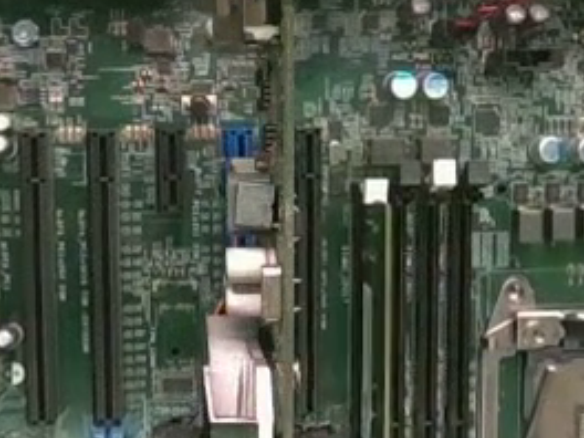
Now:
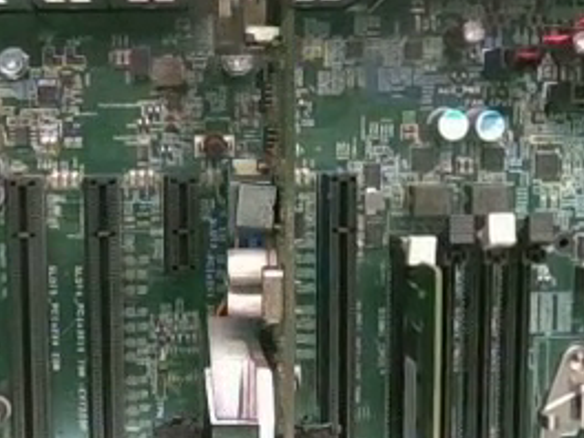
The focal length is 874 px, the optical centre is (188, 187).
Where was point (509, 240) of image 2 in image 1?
[451, 182]
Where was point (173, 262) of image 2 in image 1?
[164, 203]
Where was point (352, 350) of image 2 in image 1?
[318, 282]
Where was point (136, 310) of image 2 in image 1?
[131, 248]
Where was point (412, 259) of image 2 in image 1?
[368, 199]
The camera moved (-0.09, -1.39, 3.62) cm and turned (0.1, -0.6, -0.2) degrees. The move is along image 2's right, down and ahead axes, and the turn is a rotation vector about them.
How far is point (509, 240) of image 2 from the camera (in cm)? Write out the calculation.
Match in image 1: (451, 182)
Lens distortion: small
Corrected for the turn = (451, 182) rotated by (-0.1, 0.6, 0.2) degrees = (461, 184)
Shift in y = 184 - 240 = -56 px
Pixels from centre = 184 - 187 = -3 px
Depth = (focal length * move down - pixels from centre * move ahead) / shift = (874 * (-1.39) - (-3) * 3.62) / (-56) = (-1214.86 - (-10.86)) / (-56) = -1204 / (-56) = 21.5 cm
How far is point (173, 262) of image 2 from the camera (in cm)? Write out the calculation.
Match in image 1: (164, 203)
Lens distortion: small
Corrected for the turn = (164, 203) rotated by (-0.1, 0.6, 0.2) degrees = (173, 204)
Shift in y = 204 - 262 = -58 px
Pixels from centre = 204 - 187 = 17 px
Depth = (focal length * move down - pixels from centre * move ahead) / shift = (874 * (-1.39) - 17 * 3.62) / (-58) = (-1214.86 - 61.54) / (-58) = -1276.4 / (-58) = 22.0 cm
